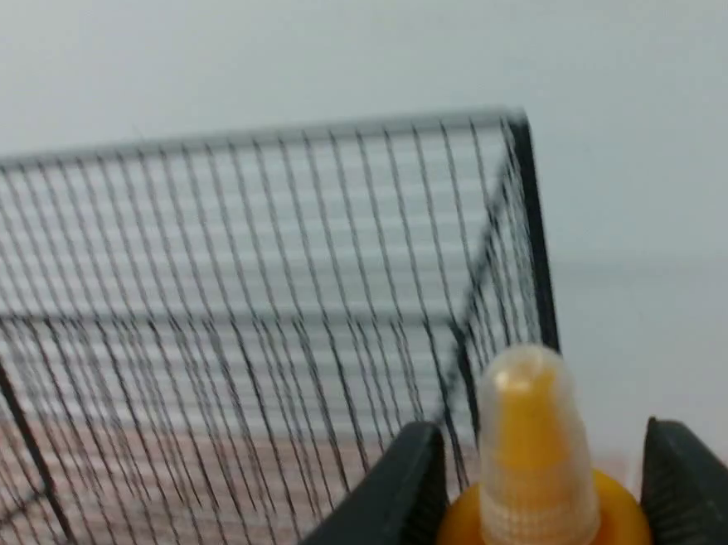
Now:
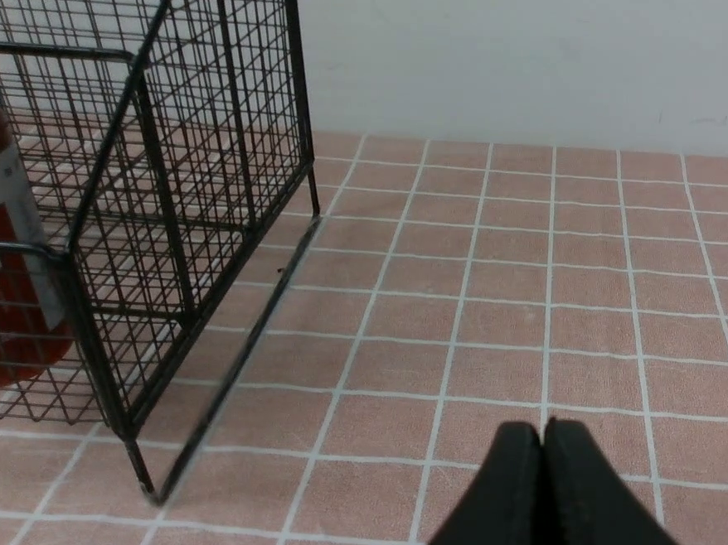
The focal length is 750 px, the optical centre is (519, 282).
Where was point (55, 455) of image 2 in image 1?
out of view
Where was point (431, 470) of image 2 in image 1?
out of view
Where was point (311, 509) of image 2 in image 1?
out of view
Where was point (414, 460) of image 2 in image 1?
out of view
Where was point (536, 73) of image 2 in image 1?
out of view
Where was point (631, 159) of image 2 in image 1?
out of view
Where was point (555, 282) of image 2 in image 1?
out of view
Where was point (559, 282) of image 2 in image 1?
out of view
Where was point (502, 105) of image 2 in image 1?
out of view
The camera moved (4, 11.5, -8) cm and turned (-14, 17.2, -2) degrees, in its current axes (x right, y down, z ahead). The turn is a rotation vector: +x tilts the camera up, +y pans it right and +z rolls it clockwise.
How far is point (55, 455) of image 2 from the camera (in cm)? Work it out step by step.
In image 1: out of view, so can't triangulate
Estimated depth ≈ 31.5 cm
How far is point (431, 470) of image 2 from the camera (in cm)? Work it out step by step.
In image 1: out of view, so can't triangulate
Estimated depth ≈ 31.7 cm
